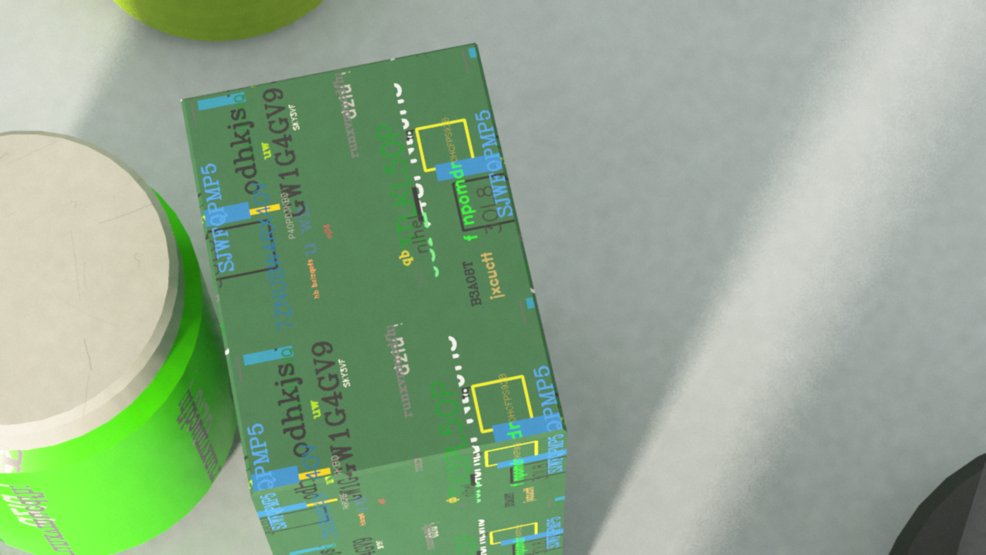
Operator: Of pixel [429, 542] and pixel [568, 475], which one is farther from the camera?
Robot: pixel [568, 475]
Operator: Of the box at [379, 313] and pixel [947, 497], which one is farther from the camera?
Robot: pixel [947, 497]
Operator: Of pixel [721, 367] and pixel [494, 175], which one is farther from the camera?
Robot: pixel [721, 367]
